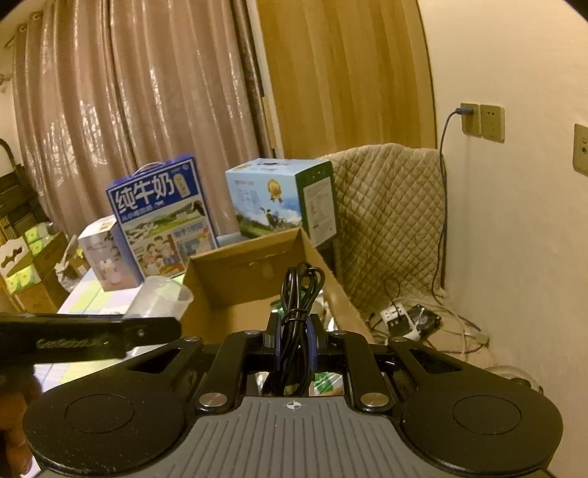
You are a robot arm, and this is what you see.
Question: camera to the spot at x=470, y=186 longer than camera to the spot at x=133, y=181?
Answer: Yes

Question: For the spot at x=352, y=315 and the spot at x=362, y=207, whose distance to the camera is larger?
Answer: spot at x=362, y=207

Question: What is the depth value of the spot at x=423, y=331 in millimeters? Digits only.
Answer: 728

Question: Less than 870 mm between the lens and the spot at x=304, y=224?
Answer: Yes

Question: How far from the spot at x=178, y=120 is the spot at x=423, y=331 in millimeters? Digits only.
Answer: 1585

